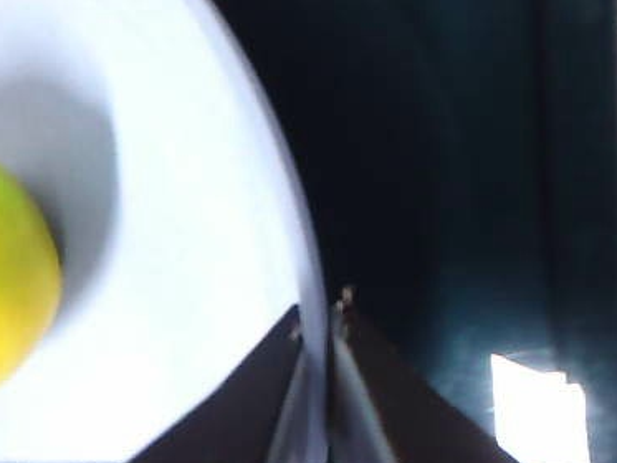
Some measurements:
Is the tray at (473, 116) farther from the camera than the point at (286, 404), or is it the other way around?
[A] the point at (286, 404)
[B] the tray at (473, 116)
B
How much distance separates the camera from the point at (7, 30)?
[A] 164 millimetres
[B] 293 millimetres
A
What's the depth to the plate at (28, 17)?
[A] 271 millimetres
[B] 94 millimetres
[C] 55 millimetres
[D] 160 millimetres
D
